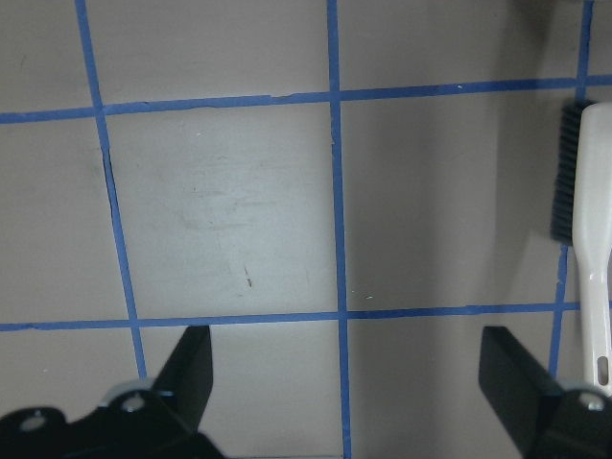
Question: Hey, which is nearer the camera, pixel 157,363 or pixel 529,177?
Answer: pixel 529,177

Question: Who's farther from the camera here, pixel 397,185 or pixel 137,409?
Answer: pixel 397,185

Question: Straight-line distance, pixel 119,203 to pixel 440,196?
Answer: about 33.6 cm

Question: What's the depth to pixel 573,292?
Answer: about 48.2 cm

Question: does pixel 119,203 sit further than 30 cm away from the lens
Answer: yes

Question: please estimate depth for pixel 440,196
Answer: about 46.1 cm

